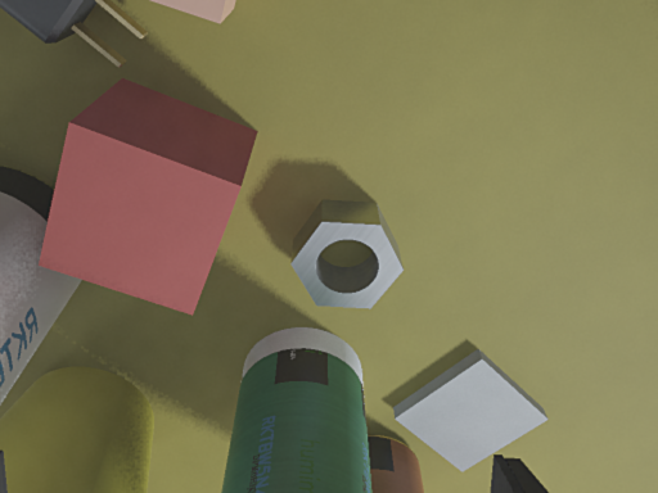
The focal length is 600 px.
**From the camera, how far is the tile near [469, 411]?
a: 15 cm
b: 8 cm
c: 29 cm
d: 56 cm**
c

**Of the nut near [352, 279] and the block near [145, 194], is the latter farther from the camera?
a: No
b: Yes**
a

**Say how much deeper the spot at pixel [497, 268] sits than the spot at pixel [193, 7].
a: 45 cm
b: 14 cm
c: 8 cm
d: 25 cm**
c

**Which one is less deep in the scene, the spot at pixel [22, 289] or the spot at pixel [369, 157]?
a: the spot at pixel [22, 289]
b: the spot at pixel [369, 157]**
a

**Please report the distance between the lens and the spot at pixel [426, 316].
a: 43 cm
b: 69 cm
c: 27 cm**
c

